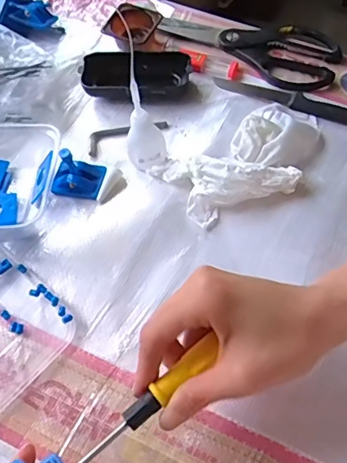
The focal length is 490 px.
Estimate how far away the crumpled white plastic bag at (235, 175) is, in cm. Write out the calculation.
Edges: (185, 209), (320, 133)
True span ≈ 14.0 cm
Span in the image = √((320 - 185)² + (209 - 133)²) = 155 px
Depth = focal length · true span / span in the image = 490 · 14.0 / 155 = 44.3 cm
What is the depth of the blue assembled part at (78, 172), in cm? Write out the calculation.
Edges: (56, 171), (103, 181)
True span ≈ 4.2 cm
Span in the image = √((103 - 56)² + (181 - 171)²) = 48 px
Depth = focal length · true span / span in the image = 490 · 4.2 / 48 = 42.9 cm
